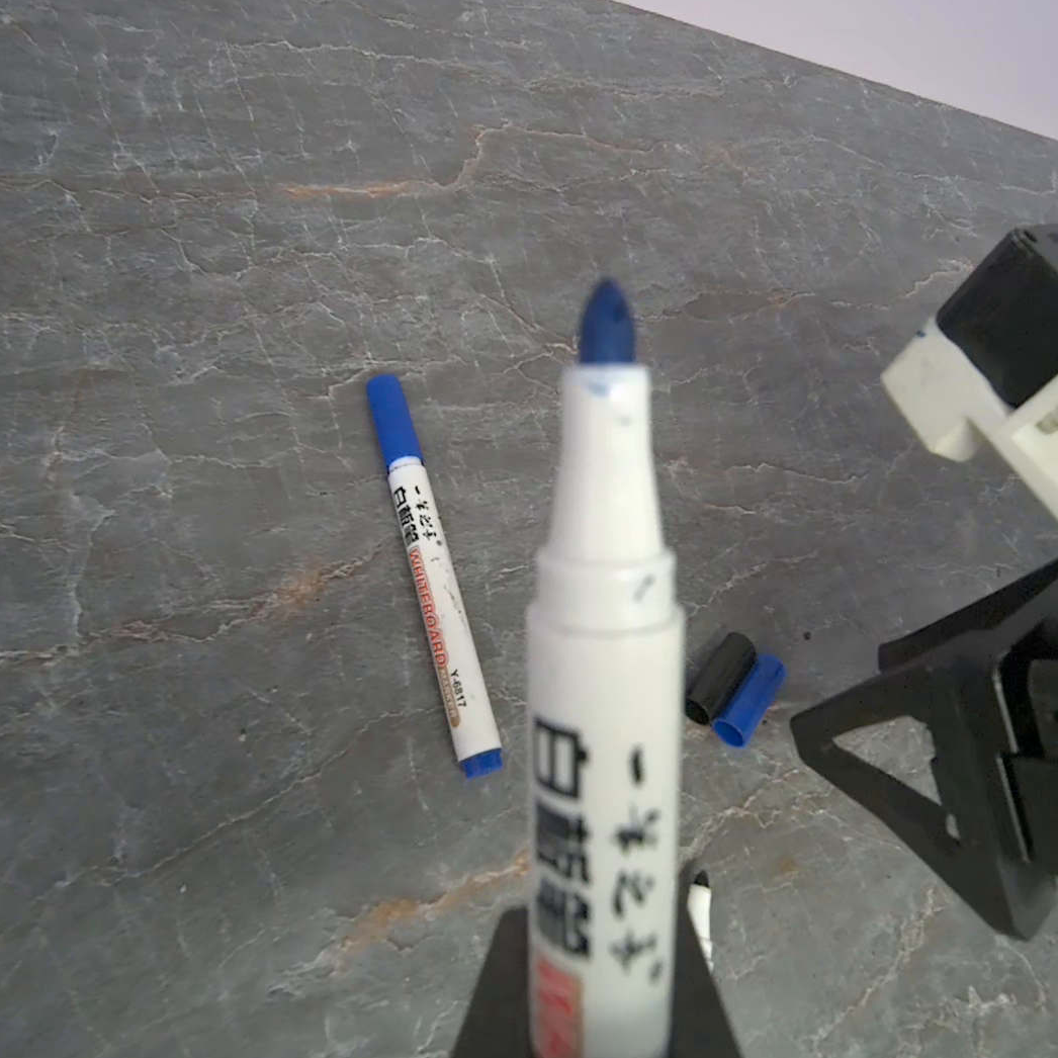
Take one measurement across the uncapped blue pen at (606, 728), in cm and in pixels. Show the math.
Actual size ≈ 1.3 cm
Edges: (529, 728), (682, 728)
Size in the image = 682 - 529 = 153 px
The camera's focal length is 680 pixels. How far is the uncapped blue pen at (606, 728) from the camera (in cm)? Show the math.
Distance = focal length * actual size / size in the image = 680 * 1.3 / 153 = 5.8 cm
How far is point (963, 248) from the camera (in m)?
0.428
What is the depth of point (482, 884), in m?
0.210
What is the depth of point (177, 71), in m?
0.293
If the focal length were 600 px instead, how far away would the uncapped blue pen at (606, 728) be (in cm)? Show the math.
Distance = focal length * actual size / size in the image = 600 * 1.3 / 153 = 5.1 cm
